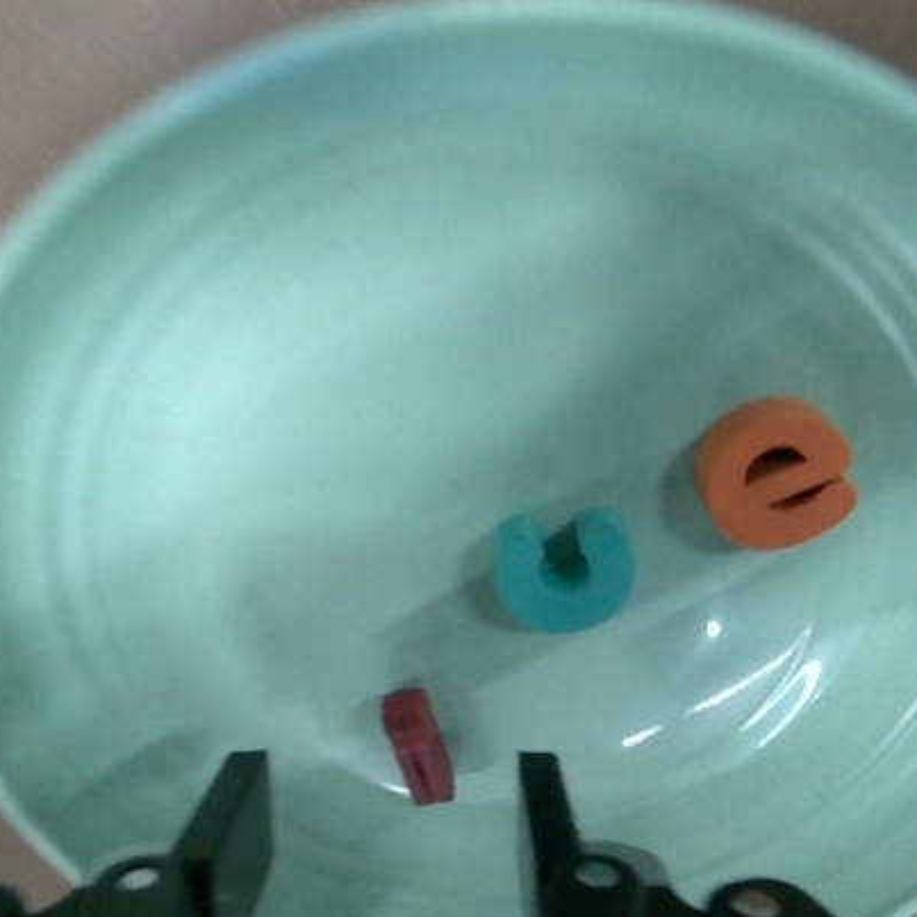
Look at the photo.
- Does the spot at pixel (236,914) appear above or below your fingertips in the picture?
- below
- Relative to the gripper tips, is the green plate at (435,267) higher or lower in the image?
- higher
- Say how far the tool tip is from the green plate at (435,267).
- 0.097 m
